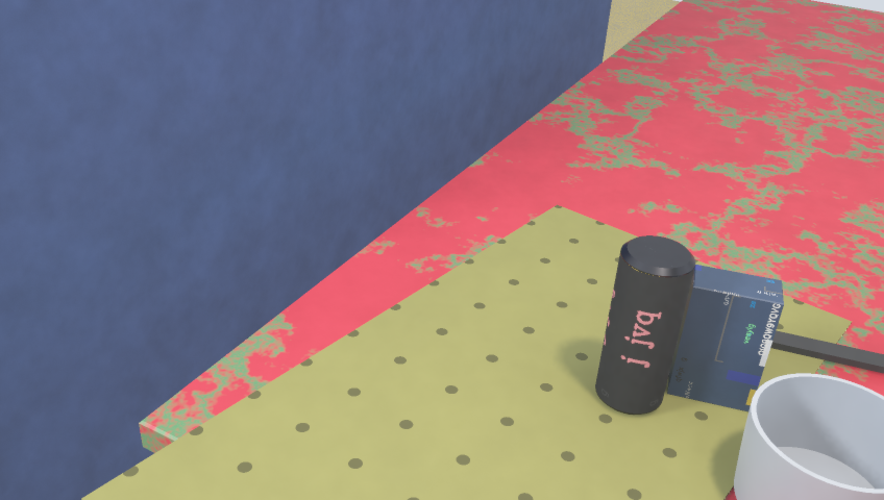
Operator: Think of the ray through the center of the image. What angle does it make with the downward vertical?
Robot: Approx. 59 degrees.
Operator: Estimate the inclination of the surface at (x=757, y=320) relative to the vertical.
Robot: Approx. 0 degrees.
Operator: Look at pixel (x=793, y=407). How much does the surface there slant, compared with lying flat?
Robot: Approx. 87 degrees.
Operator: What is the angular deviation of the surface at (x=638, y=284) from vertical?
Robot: Approx. 0 degrees.
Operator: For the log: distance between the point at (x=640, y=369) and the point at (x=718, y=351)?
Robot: Approx. 67mm.
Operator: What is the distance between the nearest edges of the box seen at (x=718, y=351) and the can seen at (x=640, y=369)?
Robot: Approx. 6mm.
